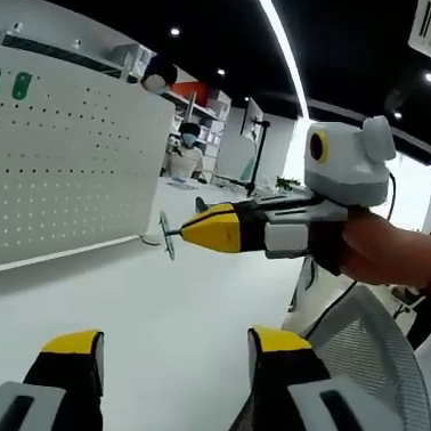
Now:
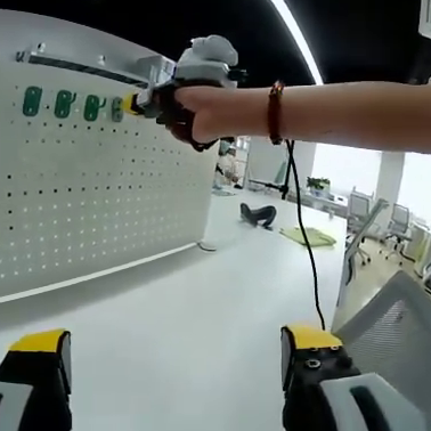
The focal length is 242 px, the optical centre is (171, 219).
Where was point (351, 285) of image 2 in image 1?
[312, 290]
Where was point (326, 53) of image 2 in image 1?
[309, 56]
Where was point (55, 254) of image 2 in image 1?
out of view
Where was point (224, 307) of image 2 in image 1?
[158, 304]
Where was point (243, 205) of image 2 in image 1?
[198, 199]
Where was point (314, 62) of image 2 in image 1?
[294, 64]
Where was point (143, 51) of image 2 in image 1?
[122, 39]
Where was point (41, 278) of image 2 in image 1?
out of view
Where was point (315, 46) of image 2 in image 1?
[298, 48]
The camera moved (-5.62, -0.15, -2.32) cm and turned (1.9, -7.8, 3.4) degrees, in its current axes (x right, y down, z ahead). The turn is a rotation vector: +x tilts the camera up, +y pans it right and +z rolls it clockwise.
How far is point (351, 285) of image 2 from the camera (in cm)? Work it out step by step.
Same point in image 1: (312, 290)
Lens distortion: too large to triangulate
Estimated depth ≈ 206.8 cm
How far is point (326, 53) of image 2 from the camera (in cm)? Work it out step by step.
Same point in image 1: (309, 56)
Lens distortion: too large to triangulate
Estimated depth ≈ 246.6 cm
